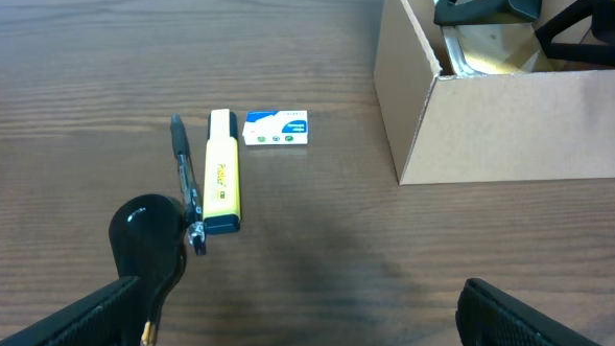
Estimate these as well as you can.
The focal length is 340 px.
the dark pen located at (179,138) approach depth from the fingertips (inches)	8
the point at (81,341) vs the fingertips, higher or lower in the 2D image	lower
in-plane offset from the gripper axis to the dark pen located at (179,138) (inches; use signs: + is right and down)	[-4, 1]
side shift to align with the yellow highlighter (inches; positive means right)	-2
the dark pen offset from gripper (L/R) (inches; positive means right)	-4
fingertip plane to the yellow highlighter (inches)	6
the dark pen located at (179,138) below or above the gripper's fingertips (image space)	above
